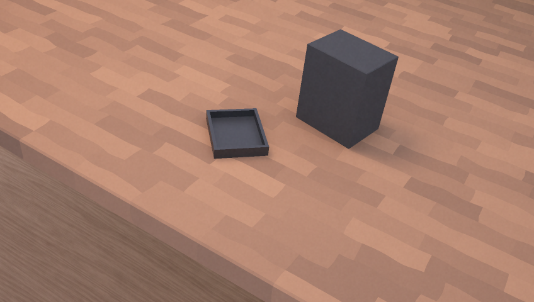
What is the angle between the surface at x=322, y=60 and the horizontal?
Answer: 90°
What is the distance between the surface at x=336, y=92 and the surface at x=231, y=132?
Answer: 12.4 centimetres
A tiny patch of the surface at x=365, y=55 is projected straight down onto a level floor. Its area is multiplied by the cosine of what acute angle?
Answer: 0°
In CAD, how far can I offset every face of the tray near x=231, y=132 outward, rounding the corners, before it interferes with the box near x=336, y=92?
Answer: 4.8 centimetres
